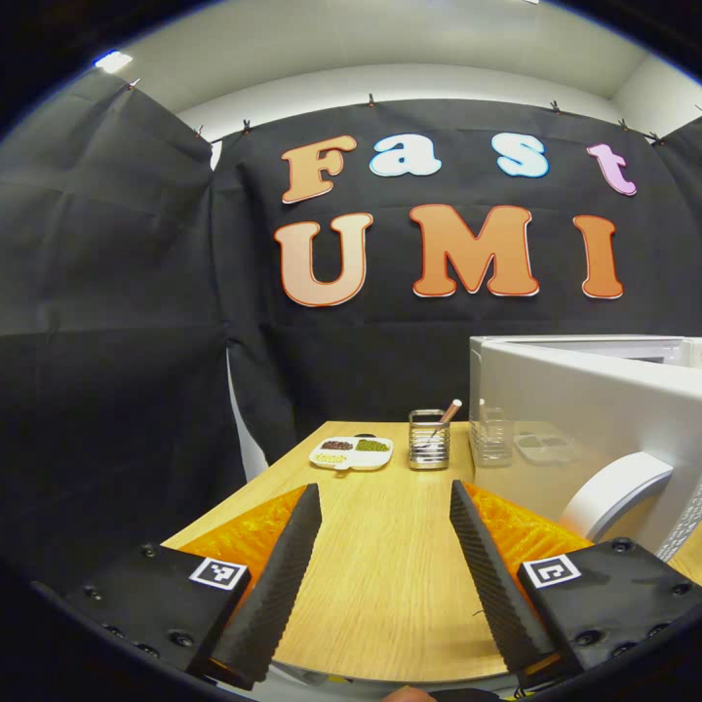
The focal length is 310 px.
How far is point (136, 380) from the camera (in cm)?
57.9
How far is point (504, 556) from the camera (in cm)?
7.6
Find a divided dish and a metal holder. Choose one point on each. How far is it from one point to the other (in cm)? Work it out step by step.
Divided dish: at (351, 453), depth ≈ 61.0 cm
Metal holder: at (428, 440), depth ≈ 57.7 cm
Offset in the image plane ≈ 15.8 cm
Depth offset = 61.0 - 57.7 = 3.3 cm
Straight-line distance = √(offset in the image plane² + depth offset²) = √(15.8² + 3.3²) = 16.1 cm
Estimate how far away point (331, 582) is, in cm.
24.5
